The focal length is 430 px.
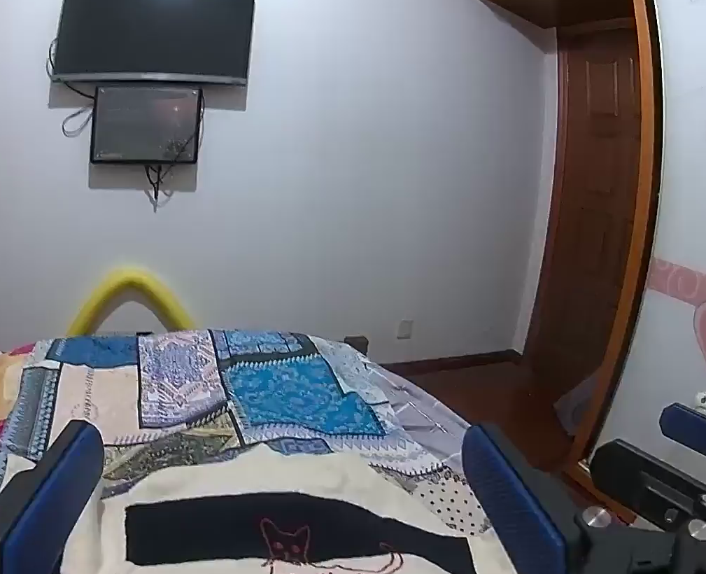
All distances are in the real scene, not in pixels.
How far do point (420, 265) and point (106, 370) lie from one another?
62.82 inches

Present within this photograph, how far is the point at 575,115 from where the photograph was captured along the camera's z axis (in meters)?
2.05

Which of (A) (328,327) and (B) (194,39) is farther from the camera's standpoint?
(A) (328,327)

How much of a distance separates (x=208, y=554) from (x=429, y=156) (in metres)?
1.91

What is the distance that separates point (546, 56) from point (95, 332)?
110.98 inches

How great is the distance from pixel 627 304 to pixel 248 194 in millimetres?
1455

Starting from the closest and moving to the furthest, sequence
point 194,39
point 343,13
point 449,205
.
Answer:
point 194,39
point 343,13
point 449,205

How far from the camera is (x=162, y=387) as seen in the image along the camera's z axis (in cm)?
75.6

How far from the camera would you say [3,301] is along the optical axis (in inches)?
50.28

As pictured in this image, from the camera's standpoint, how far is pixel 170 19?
4.117ft

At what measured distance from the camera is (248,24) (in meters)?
1.39

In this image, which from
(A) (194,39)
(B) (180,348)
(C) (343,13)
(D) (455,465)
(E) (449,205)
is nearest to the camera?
(D) (455,465)

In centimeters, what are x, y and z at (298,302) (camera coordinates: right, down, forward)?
(-23.6, 6.8, 185.9)

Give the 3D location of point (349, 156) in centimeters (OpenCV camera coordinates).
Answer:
(-0.4, -55.8, 179.1)

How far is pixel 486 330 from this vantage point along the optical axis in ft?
8.02

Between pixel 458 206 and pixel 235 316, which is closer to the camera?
pixel 235 316

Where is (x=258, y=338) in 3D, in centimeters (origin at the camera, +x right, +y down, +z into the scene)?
(-21.4, 11.7, 96.0)

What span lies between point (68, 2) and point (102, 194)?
0.79m

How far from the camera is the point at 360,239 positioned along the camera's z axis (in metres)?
1.92

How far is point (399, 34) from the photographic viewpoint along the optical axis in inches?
68.56

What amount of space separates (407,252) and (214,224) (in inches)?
35.99

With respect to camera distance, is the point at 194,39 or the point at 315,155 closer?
the point at 194,39

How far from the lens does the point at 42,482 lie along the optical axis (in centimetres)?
7.3
